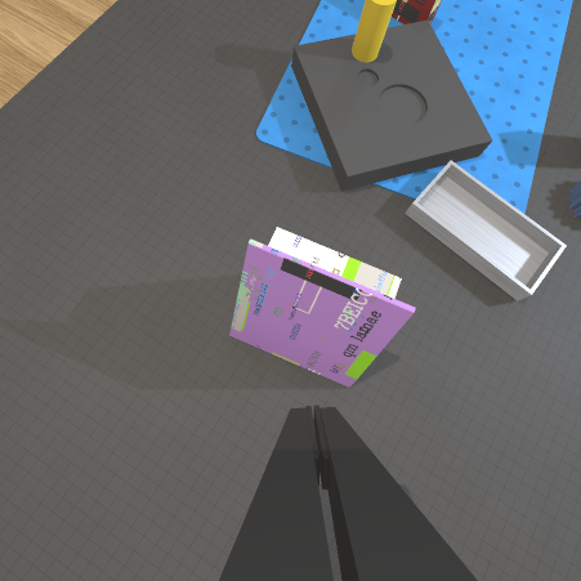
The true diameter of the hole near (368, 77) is 2.1 cm.
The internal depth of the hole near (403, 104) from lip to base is 0.4 cm.
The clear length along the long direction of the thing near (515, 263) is 12.1 cm.
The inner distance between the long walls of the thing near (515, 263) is 5.6 cm.
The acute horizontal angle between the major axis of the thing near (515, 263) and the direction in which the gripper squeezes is 43°.
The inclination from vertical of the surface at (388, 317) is 20°.
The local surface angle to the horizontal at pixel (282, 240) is 0°.
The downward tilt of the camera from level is 72°.
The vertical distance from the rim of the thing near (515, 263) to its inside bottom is 1.6 cm.
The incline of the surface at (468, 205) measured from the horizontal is 0°.
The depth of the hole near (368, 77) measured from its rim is 0.3 cm.
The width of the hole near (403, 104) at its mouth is 4.8 cm.
